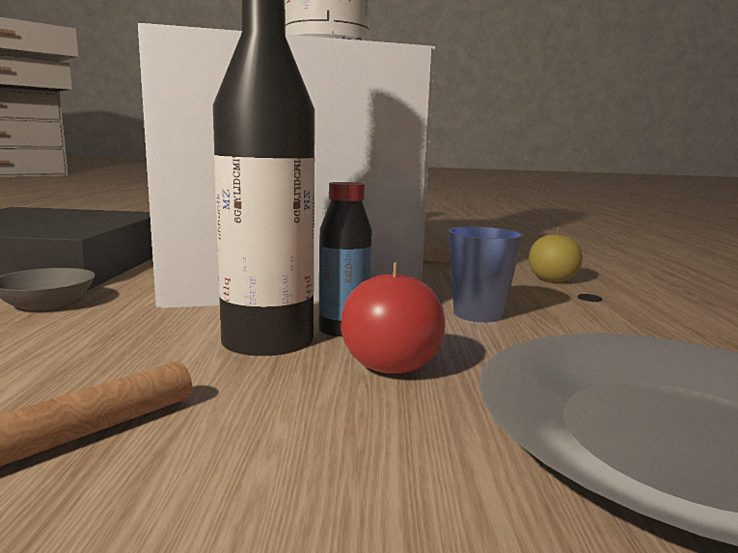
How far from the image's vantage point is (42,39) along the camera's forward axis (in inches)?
65.25

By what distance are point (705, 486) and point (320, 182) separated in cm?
39.6

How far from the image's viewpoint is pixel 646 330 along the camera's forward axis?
509mm

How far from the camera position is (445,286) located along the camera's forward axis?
0.642 meters

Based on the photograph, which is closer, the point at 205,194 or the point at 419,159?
the point at 205,194

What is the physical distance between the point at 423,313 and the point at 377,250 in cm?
21.1

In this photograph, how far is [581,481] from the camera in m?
0.241

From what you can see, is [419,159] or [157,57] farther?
[419,159]

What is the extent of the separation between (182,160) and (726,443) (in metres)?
0.466

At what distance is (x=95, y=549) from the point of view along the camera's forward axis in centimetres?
22.2

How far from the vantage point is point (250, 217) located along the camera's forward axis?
15.60 inches

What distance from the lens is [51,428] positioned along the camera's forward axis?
0.919 ft

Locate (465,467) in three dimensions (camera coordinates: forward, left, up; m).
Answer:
(0.286, -0.050, -0.100)

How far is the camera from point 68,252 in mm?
567

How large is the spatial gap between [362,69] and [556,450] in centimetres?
39.0

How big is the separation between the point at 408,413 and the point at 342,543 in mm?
119

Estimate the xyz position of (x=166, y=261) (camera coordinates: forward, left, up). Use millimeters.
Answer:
(521, 193, 14)

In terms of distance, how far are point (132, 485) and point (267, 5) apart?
0.318 m

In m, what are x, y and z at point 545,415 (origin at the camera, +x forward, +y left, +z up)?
(0.327, -0.106, -0.083)

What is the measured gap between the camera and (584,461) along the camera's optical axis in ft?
0.912

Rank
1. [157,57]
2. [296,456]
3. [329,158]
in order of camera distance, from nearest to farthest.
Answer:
[296,456] → [157,57] → [329,158]

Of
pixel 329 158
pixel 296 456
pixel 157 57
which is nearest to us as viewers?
pixel 296 456

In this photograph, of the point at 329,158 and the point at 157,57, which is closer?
the point at 157,57
